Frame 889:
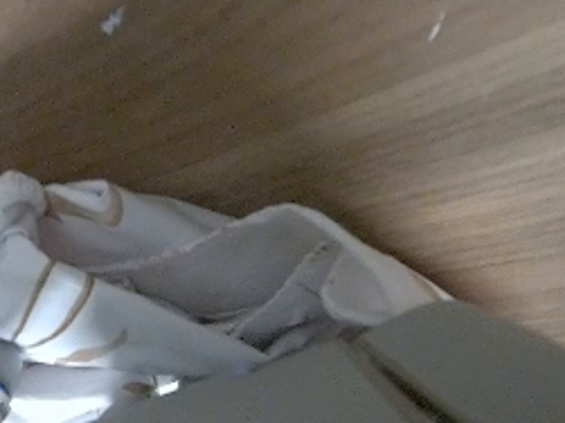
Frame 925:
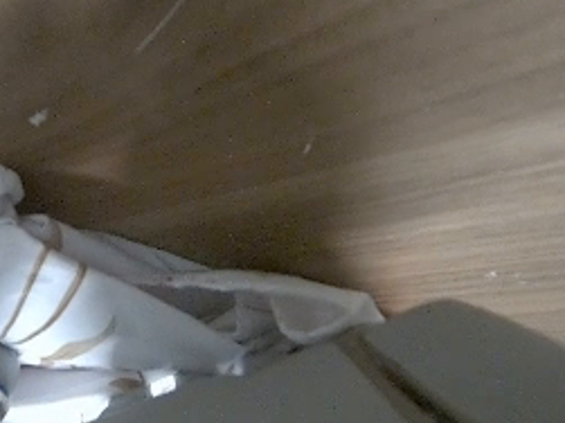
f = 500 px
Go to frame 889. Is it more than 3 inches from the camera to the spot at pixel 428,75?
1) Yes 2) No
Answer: 1
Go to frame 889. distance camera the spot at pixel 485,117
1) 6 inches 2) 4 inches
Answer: 1
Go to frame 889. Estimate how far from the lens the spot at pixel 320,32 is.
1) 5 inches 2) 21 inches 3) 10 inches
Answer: 1
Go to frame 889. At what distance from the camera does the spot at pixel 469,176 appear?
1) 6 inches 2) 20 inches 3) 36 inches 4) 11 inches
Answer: 1
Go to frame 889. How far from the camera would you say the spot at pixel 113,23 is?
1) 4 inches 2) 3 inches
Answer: 1
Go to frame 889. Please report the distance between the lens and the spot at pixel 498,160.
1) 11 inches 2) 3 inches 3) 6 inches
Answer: 3
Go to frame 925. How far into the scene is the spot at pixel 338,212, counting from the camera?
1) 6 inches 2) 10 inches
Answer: 1
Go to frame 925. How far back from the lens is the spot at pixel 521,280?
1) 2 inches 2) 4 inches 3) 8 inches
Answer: 3
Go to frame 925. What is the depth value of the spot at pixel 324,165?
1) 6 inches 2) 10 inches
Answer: 1
